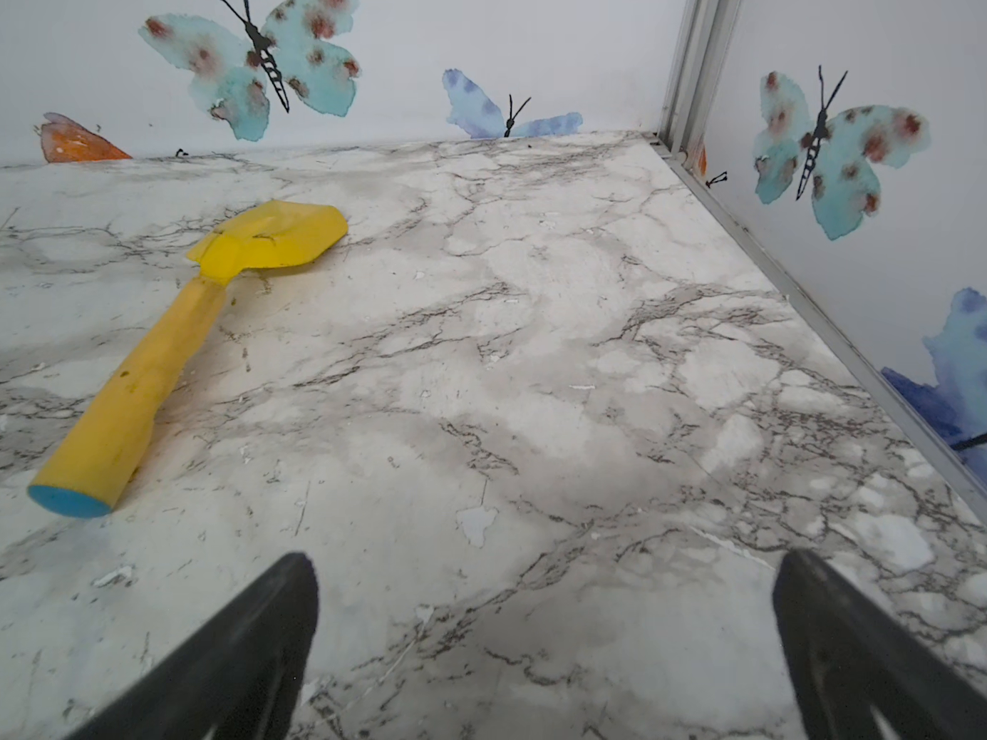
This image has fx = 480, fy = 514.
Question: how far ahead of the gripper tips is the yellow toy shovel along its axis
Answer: 11.8 centimetres

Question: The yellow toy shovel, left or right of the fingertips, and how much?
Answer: Left: 15.7 centimetres

